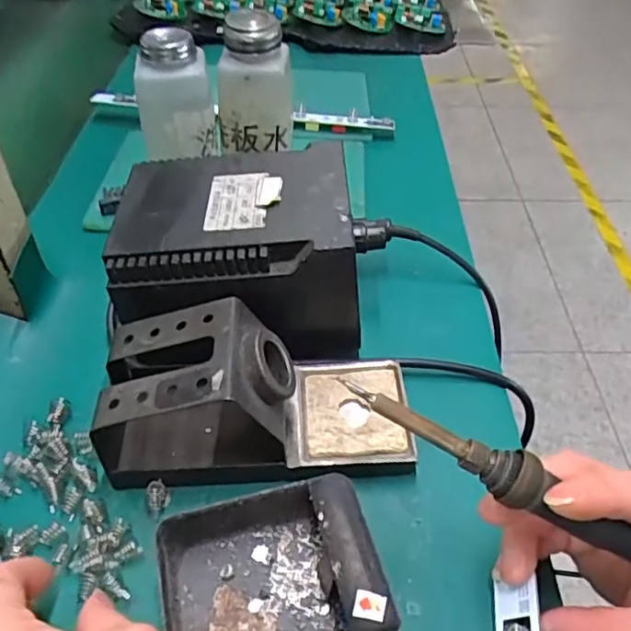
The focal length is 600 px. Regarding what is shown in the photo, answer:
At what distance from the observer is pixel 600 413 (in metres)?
1.242

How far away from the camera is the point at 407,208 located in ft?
1.935

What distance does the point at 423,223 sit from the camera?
59.6 centimetres

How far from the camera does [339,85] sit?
0.682m

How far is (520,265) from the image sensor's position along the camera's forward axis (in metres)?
1.581

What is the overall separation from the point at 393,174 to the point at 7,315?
14.11 inches

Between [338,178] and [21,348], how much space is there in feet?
0.737

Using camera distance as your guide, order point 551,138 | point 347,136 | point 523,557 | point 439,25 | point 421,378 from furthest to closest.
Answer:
point 551,138, point 439,25, point 347,136, point 421,378, point 523,557

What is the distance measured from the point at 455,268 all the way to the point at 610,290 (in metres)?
1.253

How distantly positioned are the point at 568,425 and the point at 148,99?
42.94 inches

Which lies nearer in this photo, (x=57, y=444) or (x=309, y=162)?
(x=57, y=444)

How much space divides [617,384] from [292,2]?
101.3 cm

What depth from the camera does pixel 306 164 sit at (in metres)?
0.375

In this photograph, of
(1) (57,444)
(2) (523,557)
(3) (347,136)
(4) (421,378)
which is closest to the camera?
(2) (523,557)

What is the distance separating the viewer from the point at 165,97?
0.424 meters

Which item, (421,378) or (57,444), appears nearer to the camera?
(57,444)

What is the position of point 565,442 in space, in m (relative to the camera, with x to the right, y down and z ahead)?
(0.495, 0.253, 1.193)

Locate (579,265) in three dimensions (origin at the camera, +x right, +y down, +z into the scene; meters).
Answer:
(0.684, -0.130, 1.556)

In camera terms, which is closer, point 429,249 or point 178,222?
point 178,222

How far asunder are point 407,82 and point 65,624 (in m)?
0.605

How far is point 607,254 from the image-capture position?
158.3 centimetres

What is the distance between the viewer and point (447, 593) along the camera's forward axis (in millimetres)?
281

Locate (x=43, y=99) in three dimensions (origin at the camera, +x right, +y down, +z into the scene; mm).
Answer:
(-299, -237, 662)
